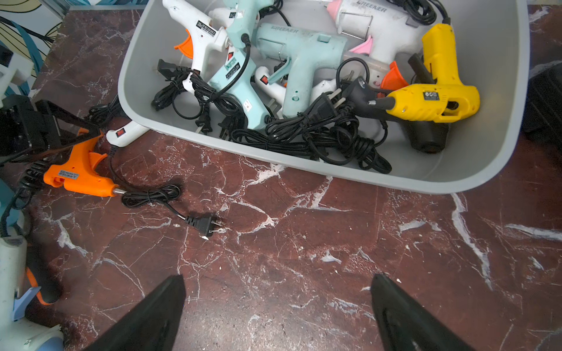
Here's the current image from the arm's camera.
Q: Vertical offset of the storage box seen at (490, 25) w.r.t. gripper axis, tool frame.
[A] 0.130 m down
[B] 0.130 m up
A: [B]
Q: How close are the fingertips to the orange glue gun, distance-wise?
[A] 0.395 m
[B] 0.685 m
[C] 0.228 m
A: [A]
Q: how far do the fingers have to go forward to get to the storage box seen at (490, 25)
[A] 0.138 m
[B] 0.224 m
[C] 0.365 m
[D] 0.085 m
A: [B]
Q: Relative to the gripper, how far over to the left or right is the storage box seen at (490, 25)?
[A] 0.255 m to the right
[B] 0.255 m to the left
A: [A]
